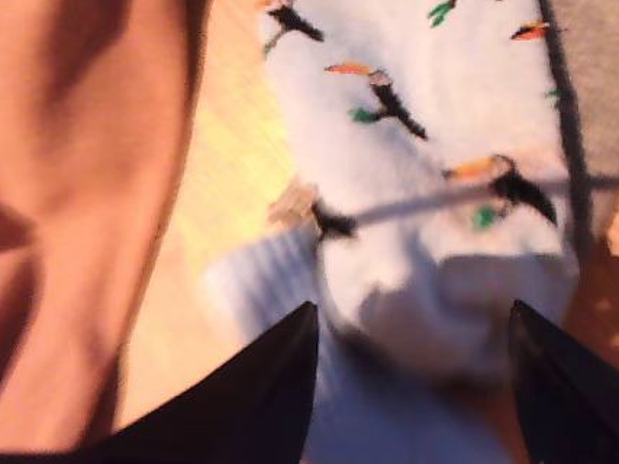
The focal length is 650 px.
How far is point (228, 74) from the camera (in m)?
0.206
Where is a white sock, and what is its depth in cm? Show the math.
Location: (432, 268)
Edges: (288, 127), (547, 63)
Size in pixels = sqrt((547 - 288)**2 + (127 - 63)**2) = 267 px
True size ~ 6.7 cm
Depth = focal length * true size / size in pixels = 650 * 6.7 / 267 = 16.3 cm
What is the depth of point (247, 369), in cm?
10.0
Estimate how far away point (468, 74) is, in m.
0.165
